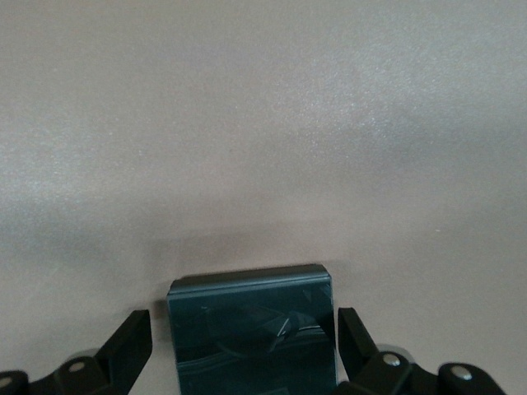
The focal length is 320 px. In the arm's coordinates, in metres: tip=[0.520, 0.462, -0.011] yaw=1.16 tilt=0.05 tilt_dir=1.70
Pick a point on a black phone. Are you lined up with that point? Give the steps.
Black phone: at (251, 325)
Spot straight below the gripper: (244, 314)
Gap right in the picture: about 0.004 m
Gap up in the picture: about 0.009 m (as if seen from straight overhead; perspective puts the point's pixel below the landing spot)
Picture right, in the arm's axes = (cos(yaw), sin(yaw)) = (cos(1.16), sin(1.16)) = (0.399, 0.917)
Picture up, in the arm's axes = (-sin(yaw), cos(yaw)) = (-0.917, 0.399)
Move = gap right * picture right + gap up * picture up = 0.004 * (0.399, 0.917) + 0.009 * (-0.917, 0.399) = (-0.007, 0.007) m
Target = tip + move = (0.520, 0.462) + (-0.007, 0.007) = (0.513, 0.469) m
Length of the move = sqrt((-0.007)^2 + 0.007^2) = 0.010 m
Lined up (within 0.02 m)? 0.010 < 0.02, so yes
